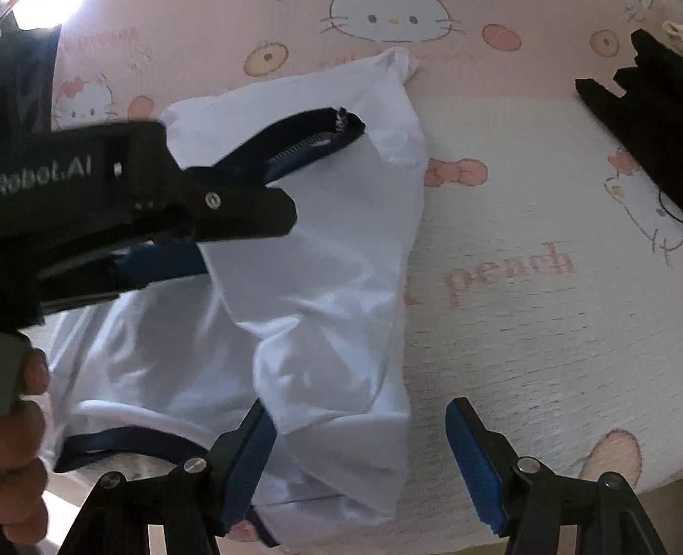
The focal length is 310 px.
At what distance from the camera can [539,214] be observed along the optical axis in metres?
0.187

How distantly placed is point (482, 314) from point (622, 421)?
0.112 metres

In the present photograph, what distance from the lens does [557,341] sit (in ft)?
0.470

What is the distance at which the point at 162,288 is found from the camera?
0.559 ft

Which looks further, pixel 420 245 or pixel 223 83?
pixel 223 83

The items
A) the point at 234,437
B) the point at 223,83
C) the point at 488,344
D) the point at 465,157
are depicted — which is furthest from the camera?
the point at 223,83

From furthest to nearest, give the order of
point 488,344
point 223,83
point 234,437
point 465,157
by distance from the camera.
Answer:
point 223,83
point 465,157
point 488,344
point 234,437

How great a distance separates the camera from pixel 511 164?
21.7 cm

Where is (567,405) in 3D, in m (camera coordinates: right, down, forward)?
(0.121, 0.065, 0.125)

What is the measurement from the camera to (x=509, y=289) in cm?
16.3

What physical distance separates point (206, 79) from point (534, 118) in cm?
42.5

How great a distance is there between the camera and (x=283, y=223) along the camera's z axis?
108mm

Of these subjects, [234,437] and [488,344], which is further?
[488,344]

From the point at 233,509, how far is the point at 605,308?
0.217m

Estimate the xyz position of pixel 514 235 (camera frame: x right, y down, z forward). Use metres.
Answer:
(0.112, -0.030, 0.181)

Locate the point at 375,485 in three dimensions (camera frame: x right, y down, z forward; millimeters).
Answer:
(12, 81, 103)

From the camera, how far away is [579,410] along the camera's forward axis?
12.1 centimetres

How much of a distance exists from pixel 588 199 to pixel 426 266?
0.516ft

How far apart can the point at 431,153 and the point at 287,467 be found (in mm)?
234

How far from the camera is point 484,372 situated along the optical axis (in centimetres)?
14.3

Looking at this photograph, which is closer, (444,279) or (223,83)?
(444,279)

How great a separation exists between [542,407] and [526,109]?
0.954ft

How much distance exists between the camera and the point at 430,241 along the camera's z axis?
0.188 meters
